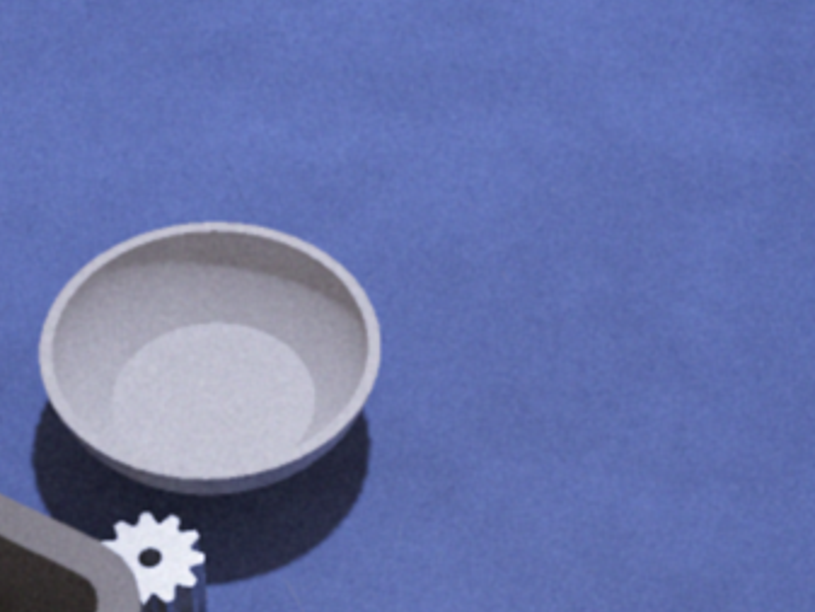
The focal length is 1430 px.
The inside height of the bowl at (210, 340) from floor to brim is 0.9 in.
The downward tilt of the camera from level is 47 deg.
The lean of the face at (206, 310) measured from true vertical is 45 deg.
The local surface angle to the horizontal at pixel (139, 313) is 51 deg.
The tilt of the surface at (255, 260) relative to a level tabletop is 68 deg.
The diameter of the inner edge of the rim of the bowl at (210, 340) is 3.1 in.
